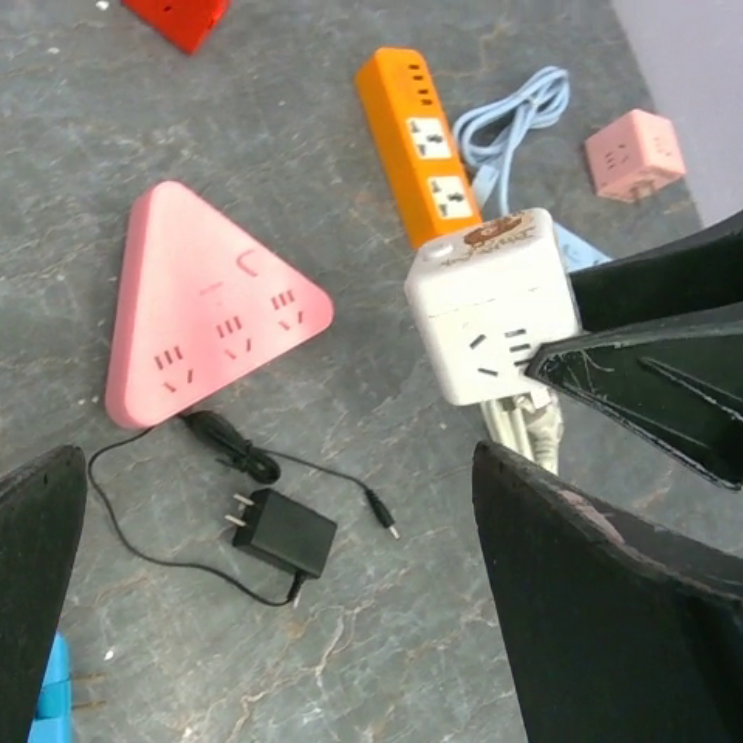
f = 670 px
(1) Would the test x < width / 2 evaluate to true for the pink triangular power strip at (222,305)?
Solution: Yes
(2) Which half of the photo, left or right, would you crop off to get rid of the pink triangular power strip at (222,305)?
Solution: Left
